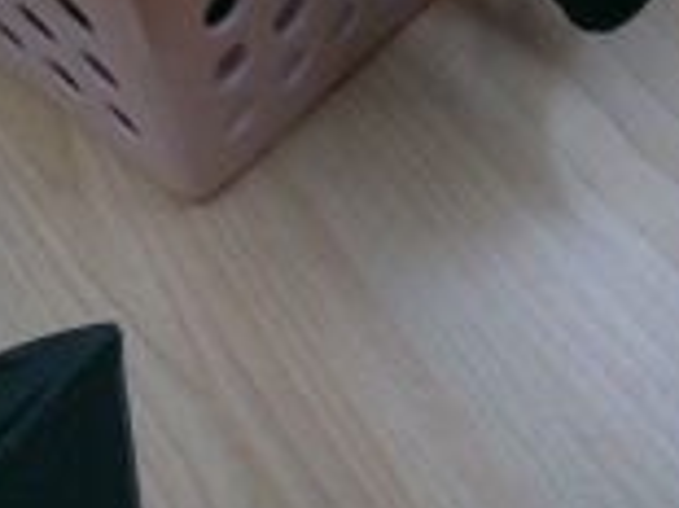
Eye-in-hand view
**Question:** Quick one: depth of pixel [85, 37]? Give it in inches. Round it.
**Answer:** 6

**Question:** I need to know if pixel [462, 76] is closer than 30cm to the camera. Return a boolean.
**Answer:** True

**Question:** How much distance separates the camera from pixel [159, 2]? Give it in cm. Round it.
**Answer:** 14

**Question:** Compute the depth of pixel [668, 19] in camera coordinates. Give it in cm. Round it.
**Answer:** 23

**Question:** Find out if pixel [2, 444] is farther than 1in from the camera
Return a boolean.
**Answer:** True

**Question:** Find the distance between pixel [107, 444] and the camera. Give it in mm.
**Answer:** 84

